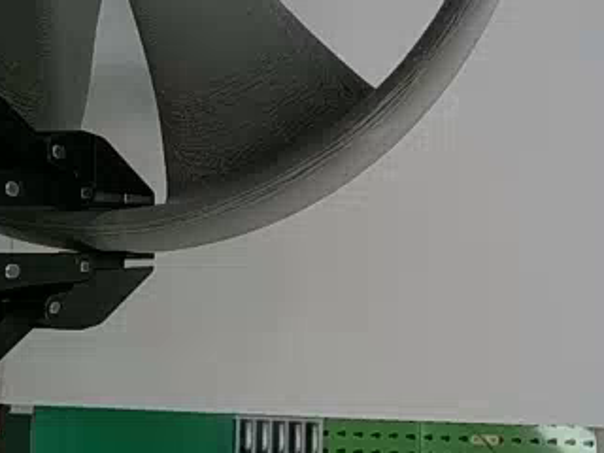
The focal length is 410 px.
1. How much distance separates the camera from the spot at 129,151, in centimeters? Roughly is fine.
approx. 36 centimeters
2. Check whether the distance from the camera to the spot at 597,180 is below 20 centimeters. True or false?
false
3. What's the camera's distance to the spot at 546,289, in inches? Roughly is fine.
approx. 12 inches
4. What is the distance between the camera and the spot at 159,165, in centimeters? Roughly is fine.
approx. 36 centimeters
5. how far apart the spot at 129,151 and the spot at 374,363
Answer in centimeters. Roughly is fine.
approx. 27 centimeters
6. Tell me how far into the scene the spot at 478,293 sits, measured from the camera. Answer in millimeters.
approx. 321 millimeters
